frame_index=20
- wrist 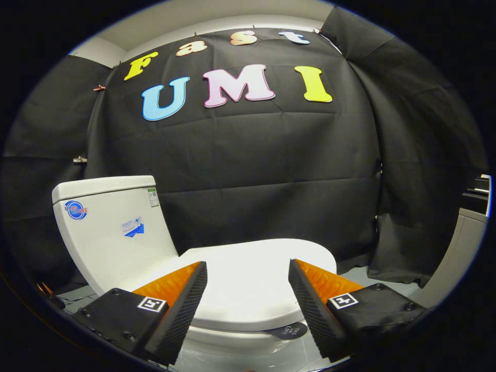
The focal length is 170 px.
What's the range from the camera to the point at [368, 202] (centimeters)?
Approx. 74.1 cm

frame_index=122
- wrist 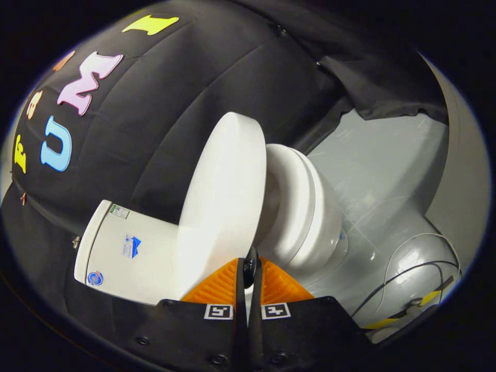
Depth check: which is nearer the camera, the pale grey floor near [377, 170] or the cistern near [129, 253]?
The cistern

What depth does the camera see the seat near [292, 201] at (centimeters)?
Approx. 22.7 cm

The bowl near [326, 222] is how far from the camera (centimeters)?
Approx. 20.6 cm

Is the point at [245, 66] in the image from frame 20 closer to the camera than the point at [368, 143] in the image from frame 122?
No

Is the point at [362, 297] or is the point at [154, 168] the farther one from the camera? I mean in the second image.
The point at [154, 168]

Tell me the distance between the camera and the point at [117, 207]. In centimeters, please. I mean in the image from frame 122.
Approx. 44.3 cm

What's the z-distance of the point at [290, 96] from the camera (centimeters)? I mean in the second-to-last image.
Approx. 72.4 cm

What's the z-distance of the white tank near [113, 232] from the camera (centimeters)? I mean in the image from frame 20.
Approx. 29.8 cm

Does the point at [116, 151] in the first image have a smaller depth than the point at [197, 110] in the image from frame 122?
No

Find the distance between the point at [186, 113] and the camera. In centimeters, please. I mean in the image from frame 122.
Approx. 57.9 cm

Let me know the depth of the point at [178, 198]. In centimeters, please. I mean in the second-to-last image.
Approx. 77.5 cm

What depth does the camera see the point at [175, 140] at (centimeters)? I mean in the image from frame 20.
Approx. 76.1 cm

